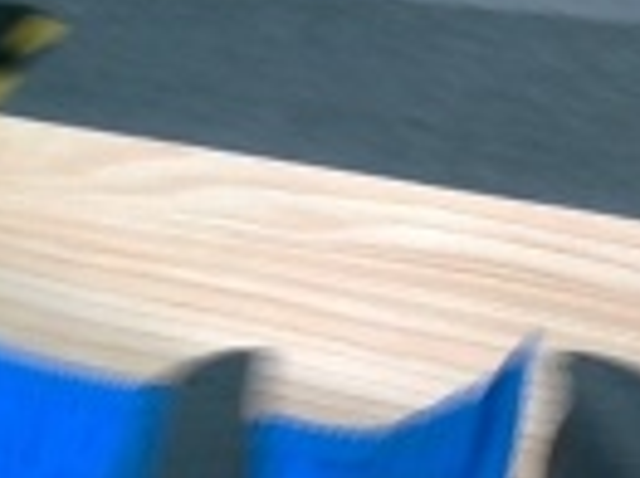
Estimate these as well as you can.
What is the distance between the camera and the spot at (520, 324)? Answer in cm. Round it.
Around 29 centimeters.

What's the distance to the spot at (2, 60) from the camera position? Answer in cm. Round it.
Around 155 centimeters.

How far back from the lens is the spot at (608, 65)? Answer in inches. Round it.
Around 51 inches.

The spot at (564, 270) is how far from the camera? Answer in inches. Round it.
Around 12 inches.

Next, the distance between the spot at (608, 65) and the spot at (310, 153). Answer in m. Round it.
Around 0.37 meters.

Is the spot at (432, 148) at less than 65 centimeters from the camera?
No.

